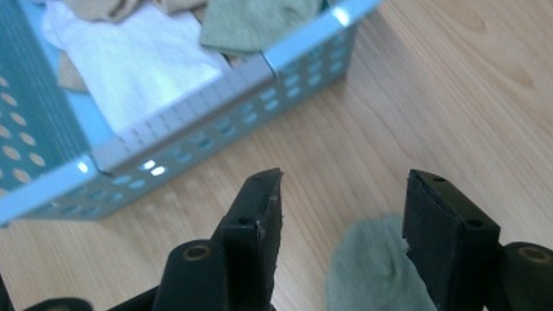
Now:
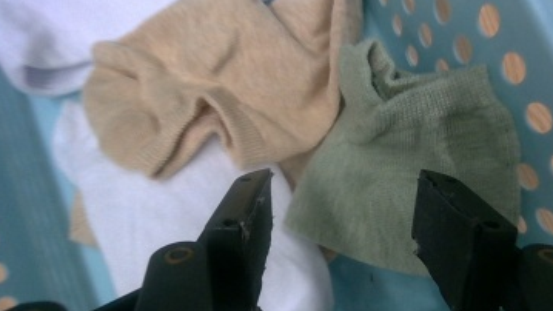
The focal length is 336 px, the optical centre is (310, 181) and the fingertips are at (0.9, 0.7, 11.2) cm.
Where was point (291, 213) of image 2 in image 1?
[202, 34]
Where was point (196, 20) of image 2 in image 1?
out of view
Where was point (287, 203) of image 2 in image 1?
[198, 32]
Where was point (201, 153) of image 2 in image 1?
[140, 6]
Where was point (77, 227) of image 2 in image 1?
[63, 78]
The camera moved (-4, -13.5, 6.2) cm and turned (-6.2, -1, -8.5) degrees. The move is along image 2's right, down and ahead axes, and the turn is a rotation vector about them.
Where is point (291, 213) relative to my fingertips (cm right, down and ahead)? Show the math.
Same point in image 1: (202, 34)
Lens distortion: small
Corrected for the turn = (202, 34) rotated by (6.2, 1, 8.5) degrees = (229, -26)
Shift in y = -26 − 213 = -239 px
Pixels from centre = -26 − 181 = -207 px
Depth = (focal length × move down − pixels from centre × move ahead) / shift = (336 × (-13.5) − (-207) × 6.2) / (-239) = (-4536 − (-1283.4)) / (-239) = -3252.6 / (-239) = 13.6 cm
Right of the camera = (x − centre x) × depth / focal length = (291 − 310) × 13.6 / 336 = -0.8 cm
Down from the camera = (y − centre y) × depth / focal length = (213 − 181) × 13.6 / 336 = 1.3 cm
Offset = (right, down, depth) − fingertips = (-0.8, 1.3, 13.6) − (0.9, 0.7, 11.2) = (-1.7, 0.6, 2.4) cm
Between the fingers? no
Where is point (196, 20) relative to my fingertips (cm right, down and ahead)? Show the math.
Same point in image 1: out of view, so can't triangulate
Depth ≈ 13.8 cm
Right of the camera = (x − centre x) × depth / focal length = (196 − 310) × 13.8 / 336 = -4.7 cm
Down from the camera = (y − centre y) × depth / focal length = (20 − 181) × 13.8 / 336 = -6.6 cm
Offset = (right, down, depth) − fingertips = (-4.7, -6.6, 13.8) − (0.9, 0.7, 11.2) = (-5.6, -7.3, 2.6) cm
Between the fingers? no
